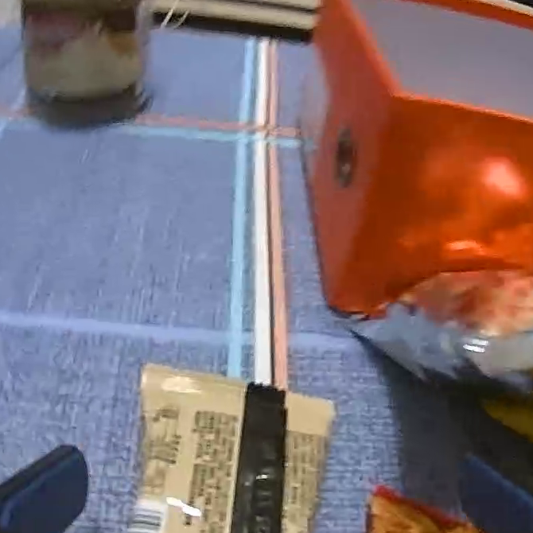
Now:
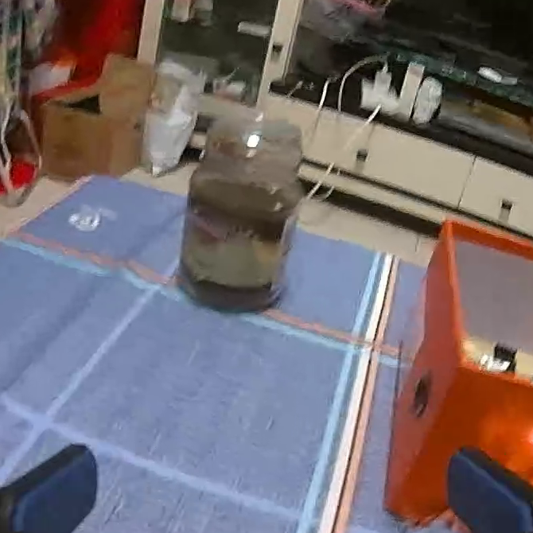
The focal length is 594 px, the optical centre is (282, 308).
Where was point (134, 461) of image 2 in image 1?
[14, 320]
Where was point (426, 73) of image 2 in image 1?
out of view
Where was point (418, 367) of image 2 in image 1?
[332, 130]
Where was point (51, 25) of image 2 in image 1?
out of view
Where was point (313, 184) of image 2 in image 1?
[165, 13]
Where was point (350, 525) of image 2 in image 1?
[291, 335]
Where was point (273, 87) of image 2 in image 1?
out of view
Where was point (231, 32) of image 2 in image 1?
out of view
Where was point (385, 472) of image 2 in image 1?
[315, 263]
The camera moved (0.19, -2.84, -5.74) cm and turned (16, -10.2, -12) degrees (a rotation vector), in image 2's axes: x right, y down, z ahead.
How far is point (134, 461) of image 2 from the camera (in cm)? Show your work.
Match in image 1: (14, 320)
Lens distortion: too large to triangulate
Depth by eye ≈ 29.0 cm
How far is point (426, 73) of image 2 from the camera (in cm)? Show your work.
Match in image 1: out of view, so can't triangulate
Depth by eye ≈ 146.2 cm
